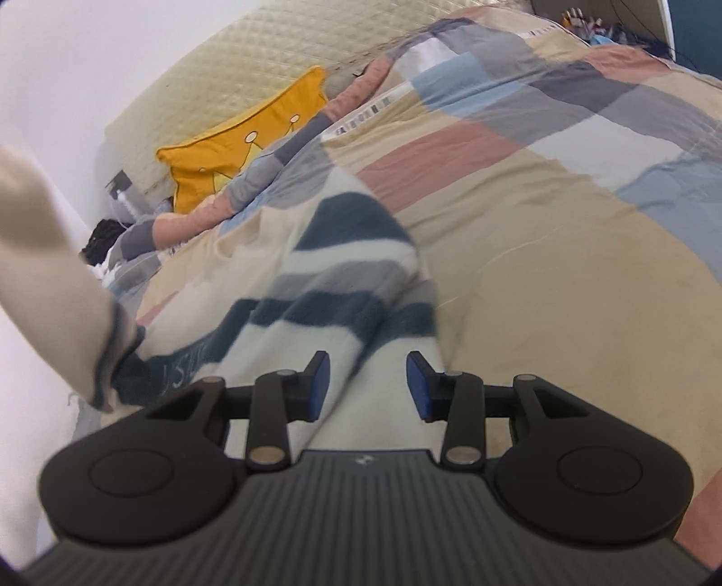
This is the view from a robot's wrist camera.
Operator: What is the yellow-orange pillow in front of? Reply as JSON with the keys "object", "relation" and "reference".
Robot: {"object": "yellow-orange pillow", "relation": "in front of", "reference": "cream headboard"}
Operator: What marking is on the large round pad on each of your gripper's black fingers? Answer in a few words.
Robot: a faint oval outline
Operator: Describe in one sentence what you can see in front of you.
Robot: My black gripper is over a bed with a multicoloured patchwork cover, where a cream garment with dark stripes is lying, and a yellow-orange pillow rests near a cream headboard.
Operator: depth check: point (361, 205) vs the quilted cream headboard at (253, 68), which is farther
Robot: quilted cream headboard at (253, 68)
